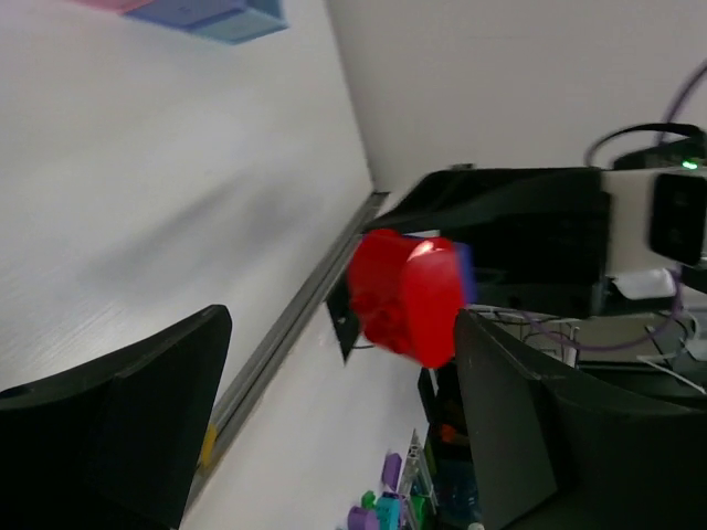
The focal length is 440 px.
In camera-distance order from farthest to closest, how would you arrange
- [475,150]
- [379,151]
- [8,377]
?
[379,151], [475,150], [8,377]

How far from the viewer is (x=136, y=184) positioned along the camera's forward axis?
361 millimetres

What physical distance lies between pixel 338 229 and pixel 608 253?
509mm

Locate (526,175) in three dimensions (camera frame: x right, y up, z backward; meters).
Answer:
(0.096, 0.052, -0.240)

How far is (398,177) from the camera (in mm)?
899

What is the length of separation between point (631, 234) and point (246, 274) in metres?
0.374

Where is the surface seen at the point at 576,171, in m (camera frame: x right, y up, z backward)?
(0.113, 0.049, -0.218)

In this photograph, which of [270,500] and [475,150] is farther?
[475,150]

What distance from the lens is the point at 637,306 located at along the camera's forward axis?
0.523 meters

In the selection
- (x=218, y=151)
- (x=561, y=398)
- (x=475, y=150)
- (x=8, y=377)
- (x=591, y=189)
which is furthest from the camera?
(x=475, y=150)

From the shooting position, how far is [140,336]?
35.8 centimetres

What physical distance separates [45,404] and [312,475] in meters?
0.583

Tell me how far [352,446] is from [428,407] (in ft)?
1.499

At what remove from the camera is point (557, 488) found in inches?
2.75

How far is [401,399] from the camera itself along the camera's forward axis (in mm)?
941

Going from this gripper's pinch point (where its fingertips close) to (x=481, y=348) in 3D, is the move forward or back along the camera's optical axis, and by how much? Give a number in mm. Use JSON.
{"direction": "back", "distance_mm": 36}

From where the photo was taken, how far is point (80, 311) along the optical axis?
311mm

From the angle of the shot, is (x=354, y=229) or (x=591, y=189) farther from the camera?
(x=354, y=229)

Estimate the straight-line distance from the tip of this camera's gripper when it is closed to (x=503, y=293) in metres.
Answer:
0.131

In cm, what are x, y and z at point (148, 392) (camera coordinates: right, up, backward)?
(-4.5, -2.7, -9.4)

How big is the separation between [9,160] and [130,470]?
27.9cm

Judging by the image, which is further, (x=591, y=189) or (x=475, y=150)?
(x=475, y=150)

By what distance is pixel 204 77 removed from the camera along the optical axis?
44.3 centimetres

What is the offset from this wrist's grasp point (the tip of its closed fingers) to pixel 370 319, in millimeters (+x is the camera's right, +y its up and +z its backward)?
(14, -6, -45)

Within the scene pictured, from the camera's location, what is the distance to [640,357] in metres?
0.861

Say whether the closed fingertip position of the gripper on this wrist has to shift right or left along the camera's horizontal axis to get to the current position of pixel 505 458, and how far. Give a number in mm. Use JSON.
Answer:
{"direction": "right", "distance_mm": 40}

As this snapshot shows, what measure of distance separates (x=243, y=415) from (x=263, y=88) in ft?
1.278
